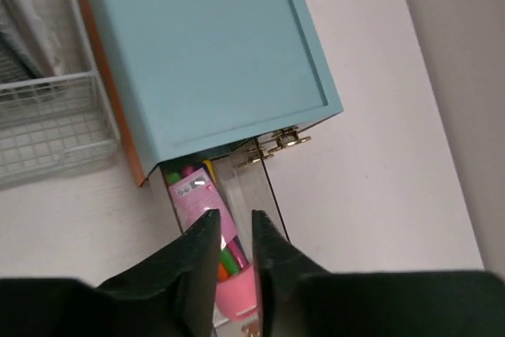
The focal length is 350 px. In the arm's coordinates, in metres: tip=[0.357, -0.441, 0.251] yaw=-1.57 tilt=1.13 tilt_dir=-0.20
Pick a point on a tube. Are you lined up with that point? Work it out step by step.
Tube: pixel (193, 199)
Where the gripper would land, going straight down: (155, 237)
Error right in the image ~ 0.009 m
Error up in the image ~ 0.023 m
Image right, in the arm's axes = (cos(yaw), sin(yaw)) = (cos(-1.57), sin(-1.57)) = (0.001, -1.000)
Image up, in the arm's axes = (-sin(yaw), cos(yaw)) = (1.000, 0.001)
Move = error right * image right + error up * image up = 0.009 * (0.001, -1.000) + 0.023 * (1.000, 0.001) = (0.023, -0.009) m
Target = tip + move = (0.357, -0.441) + (0.023, -0.009) = (0.380, -0.450) m
Length of the move = sqrt(0.023**2 + (-0.009)**2) = 0.025 m
Lined up (within 0.02 m)? 0.025 >= 0.02, so no
